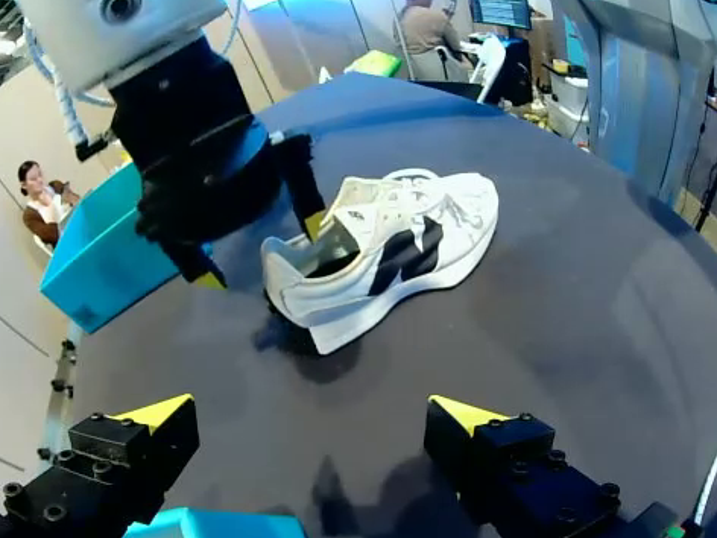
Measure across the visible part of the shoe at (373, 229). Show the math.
Actual size ~ 13.0 cm
Edge pixels: (347, 180), (409, 295)
Size in pixels = sqrt((409 - 347)**2 + (295 - 180)**2) = 131 px
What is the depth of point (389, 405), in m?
0.268
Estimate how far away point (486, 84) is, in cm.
88.4
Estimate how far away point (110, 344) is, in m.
0.462
